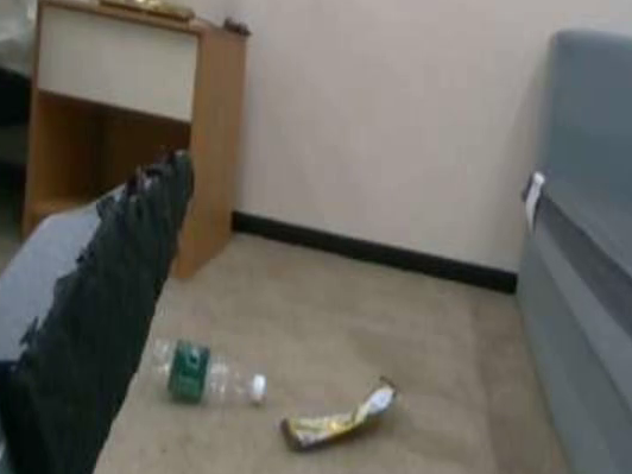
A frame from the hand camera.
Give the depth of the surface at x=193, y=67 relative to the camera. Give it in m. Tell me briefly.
It's 1.31 m away.
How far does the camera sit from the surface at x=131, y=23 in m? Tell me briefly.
I'd say 1.32 m.
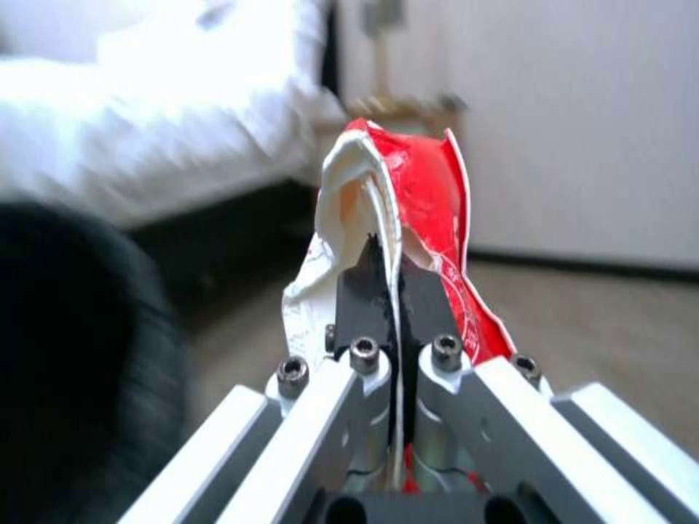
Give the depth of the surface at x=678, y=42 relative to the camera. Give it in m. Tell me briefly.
It's 0.96 m away.
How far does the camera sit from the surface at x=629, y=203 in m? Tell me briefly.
I'd say 1.07 m.
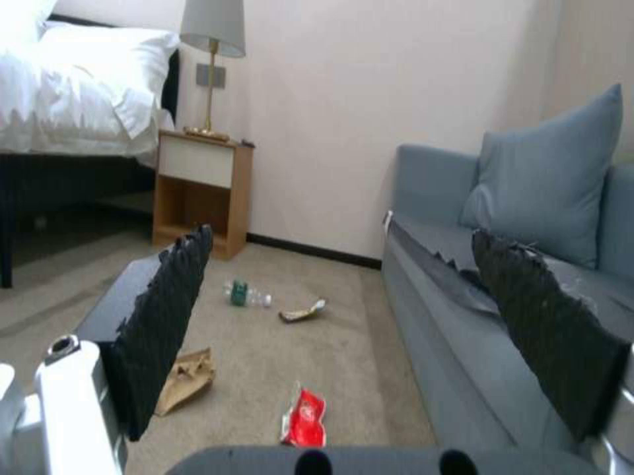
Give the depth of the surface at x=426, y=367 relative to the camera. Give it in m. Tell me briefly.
It's 0.88 m away.
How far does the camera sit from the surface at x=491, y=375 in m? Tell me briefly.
I'd say 0.51 m.
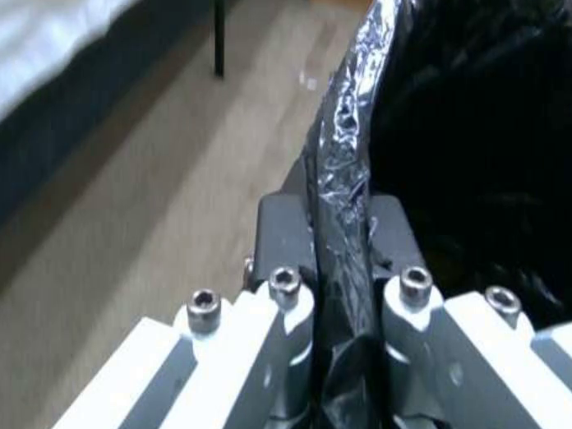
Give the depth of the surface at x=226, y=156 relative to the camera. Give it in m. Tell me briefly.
It's 0.86 m away.
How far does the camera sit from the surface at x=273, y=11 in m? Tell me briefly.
I'd say 1.38 m.
